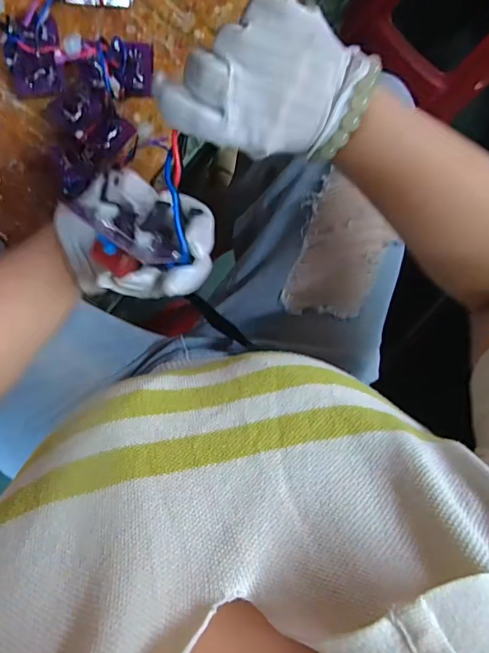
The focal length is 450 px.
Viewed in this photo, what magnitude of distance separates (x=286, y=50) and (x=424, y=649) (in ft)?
0.949

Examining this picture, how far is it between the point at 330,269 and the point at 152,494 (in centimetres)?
33.5

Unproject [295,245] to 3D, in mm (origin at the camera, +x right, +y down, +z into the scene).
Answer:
(54, -86, 493)

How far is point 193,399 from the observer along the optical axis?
256 mm

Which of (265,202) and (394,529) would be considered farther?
(265,202)

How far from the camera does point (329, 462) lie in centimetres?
22.1

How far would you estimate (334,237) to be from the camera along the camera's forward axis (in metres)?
0.475

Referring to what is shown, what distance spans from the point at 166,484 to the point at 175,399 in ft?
0.187

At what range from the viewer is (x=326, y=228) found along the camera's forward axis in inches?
18.83

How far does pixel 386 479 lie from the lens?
0.211m

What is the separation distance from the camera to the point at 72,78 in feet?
1.925

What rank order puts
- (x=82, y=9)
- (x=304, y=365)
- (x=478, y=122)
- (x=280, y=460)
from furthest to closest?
(x=478, y=122)
(x=82, y=9)
(x=304, y=365)
(x=280, y=460)

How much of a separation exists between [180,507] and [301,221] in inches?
14.05

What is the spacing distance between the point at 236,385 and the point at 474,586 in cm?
14.9

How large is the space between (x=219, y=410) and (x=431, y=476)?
0.109 meters

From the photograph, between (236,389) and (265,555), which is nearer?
(265,555)

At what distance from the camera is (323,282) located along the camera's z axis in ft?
1.580

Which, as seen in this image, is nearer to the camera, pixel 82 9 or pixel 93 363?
pixel 93 363

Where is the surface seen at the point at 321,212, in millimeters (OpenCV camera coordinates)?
(79, -117, 479)

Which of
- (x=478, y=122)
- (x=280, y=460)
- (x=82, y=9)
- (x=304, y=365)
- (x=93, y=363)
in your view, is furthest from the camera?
(x=478, y=122)

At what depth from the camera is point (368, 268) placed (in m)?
0.479

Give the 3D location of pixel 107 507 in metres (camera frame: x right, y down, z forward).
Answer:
(-0.063, 0.083, 0.198)

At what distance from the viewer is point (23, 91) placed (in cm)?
58.2
